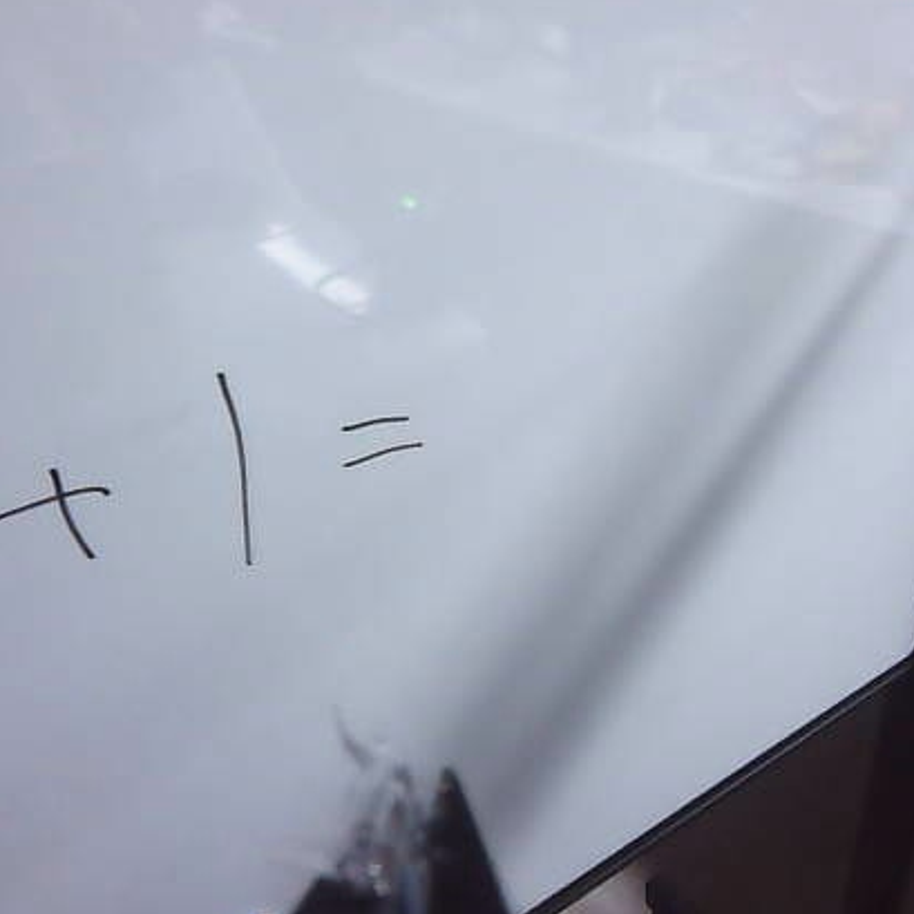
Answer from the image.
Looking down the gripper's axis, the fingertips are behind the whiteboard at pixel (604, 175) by 0.288 metres.
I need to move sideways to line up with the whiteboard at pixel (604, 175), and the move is 0.037 metres right.
